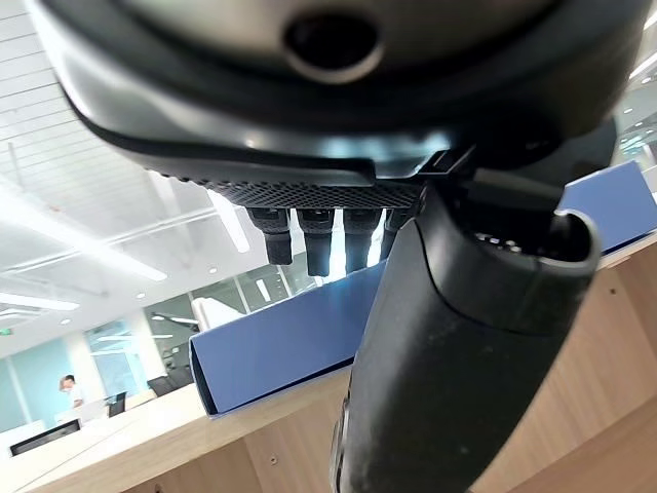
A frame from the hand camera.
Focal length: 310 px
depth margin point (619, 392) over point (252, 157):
43 centimeters
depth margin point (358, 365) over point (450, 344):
2 centimeters
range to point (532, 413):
47 centimeters
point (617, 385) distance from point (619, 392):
1 centimeter
